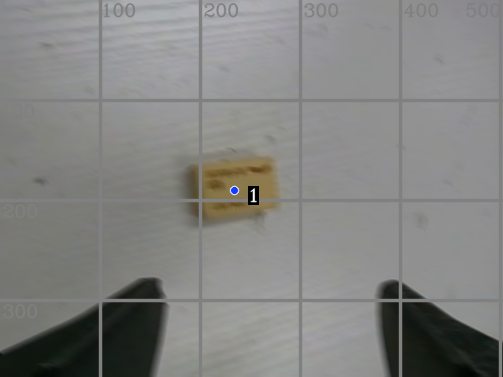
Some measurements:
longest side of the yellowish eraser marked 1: 3.4 cm
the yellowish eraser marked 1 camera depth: 20.3 cm
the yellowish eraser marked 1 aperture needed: 2.3 cm
